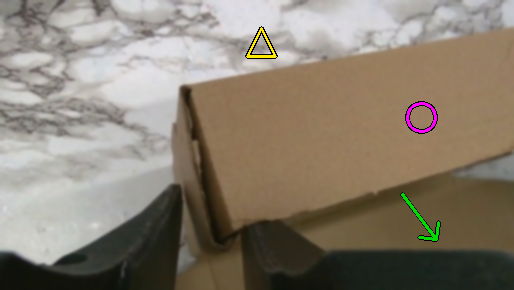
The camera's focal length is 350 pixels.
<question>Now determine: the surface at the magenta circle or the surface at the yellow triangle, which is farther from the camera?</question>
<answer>the surface at the yellow triangle</answer>
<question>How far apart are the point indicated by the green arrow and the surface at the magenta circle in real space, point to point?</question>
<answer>about 12.7 cm</answer>
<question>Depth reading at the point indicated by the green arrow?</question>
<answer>about 22.7 cm</answer>
